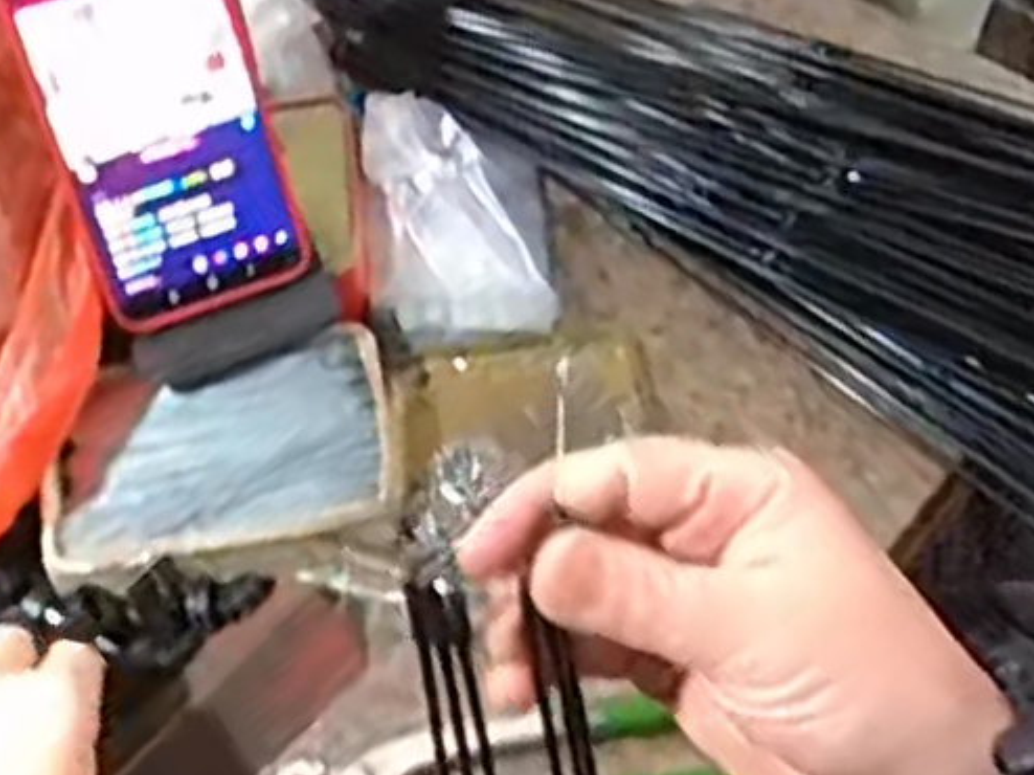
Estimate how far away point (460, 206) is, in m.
0.52
